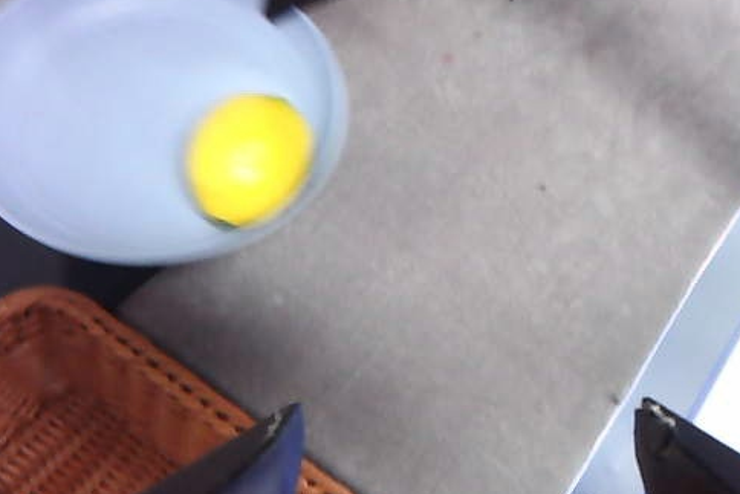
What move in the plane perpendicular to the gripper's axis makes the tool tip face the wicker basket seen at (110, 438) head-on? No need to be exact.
Go 8 in to the left and 6 in down.
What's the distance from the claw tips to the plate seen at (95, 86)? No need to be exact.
The fingertips are 18 in from the plate seen at (95, 86).
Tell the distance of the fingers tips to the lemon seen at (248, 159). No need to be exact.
13 in.
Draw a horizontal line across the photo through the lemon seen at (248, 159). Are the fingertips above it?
No.
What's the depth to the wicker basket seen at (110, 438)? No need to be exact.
Maybe 15 in.
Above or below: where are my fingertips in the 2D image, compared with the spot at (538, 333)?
In the 2D image, the fingertips are below the spot at (538, 333).
